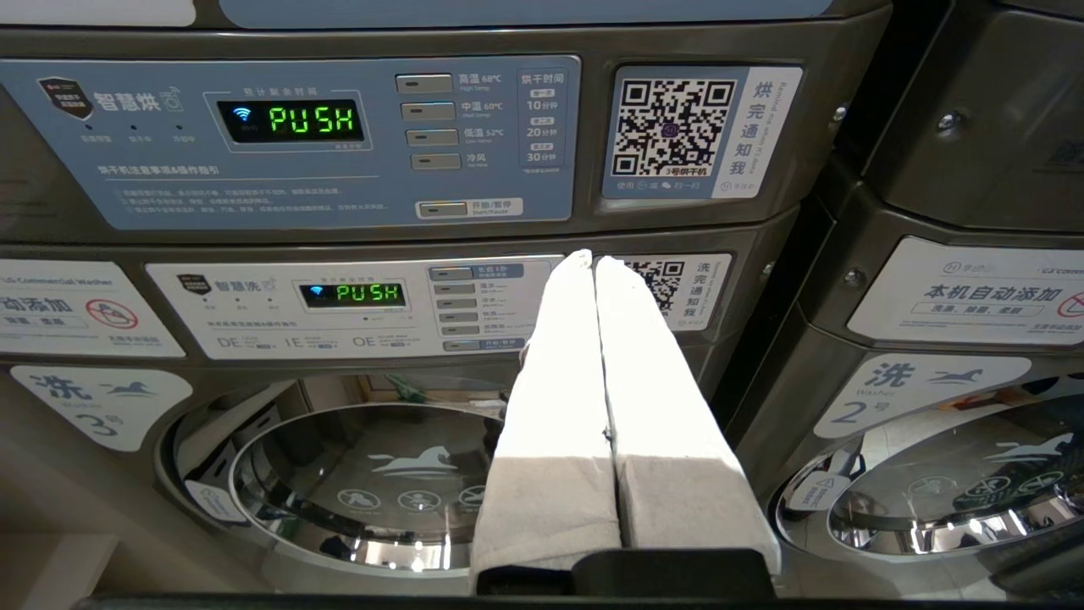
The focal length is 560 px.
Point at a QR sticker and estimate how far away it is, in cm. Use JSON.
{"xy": [671, 111], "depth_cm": 30.5}
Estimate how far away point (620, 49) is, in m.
0.272
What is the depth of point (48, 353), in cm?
44.5
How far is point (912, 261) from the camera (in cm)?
40.6
